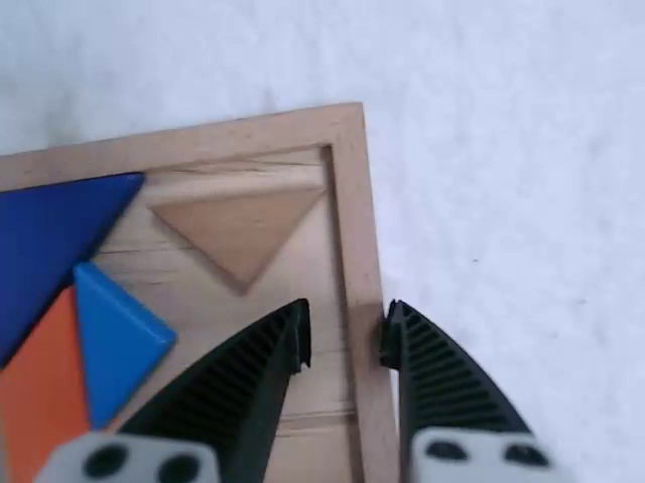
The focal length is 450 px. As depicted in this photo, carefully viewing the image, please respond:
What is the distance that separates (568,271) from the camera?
148 millimetres

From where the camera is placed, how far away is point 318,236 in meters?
0.148

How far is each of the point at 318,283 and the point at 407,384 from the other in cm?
6.1

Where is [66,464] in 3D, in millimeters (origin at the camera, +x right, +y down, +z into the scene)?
(-41, 35, 70)

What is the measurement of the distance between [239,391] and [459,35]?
120 mm

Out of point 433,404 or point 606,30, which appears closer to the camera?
point 433,404

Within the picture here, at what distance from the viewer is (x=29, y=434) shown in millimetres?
154

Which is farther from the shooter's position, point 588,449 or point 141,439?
point 588,449

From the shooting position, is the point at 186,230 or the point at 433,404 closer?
the point at 433,404

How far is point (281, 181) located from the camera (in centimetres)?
14.5

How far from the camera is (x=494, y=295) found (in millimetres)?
150

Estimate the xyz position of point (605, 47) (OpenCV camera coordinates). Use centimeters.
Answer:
(8.4, -5.9, 13.9)

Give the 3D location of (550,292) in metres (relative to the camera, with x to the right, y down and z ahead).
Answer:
(0.072, 0.016, 0.149)

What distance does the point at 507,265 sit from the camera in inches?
5.84

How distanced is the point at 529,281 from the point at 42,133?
0.167m

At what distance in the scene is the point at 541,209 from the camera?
0.478 feet

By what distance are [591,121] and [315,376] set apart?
0.120 meters

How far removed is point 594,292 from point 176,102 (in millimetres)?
148

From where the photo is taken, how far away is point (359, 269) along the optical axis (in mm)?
144

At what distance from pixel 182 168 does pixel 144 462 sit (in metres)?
0.096

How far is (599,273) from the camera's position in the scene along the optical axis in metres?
0.147
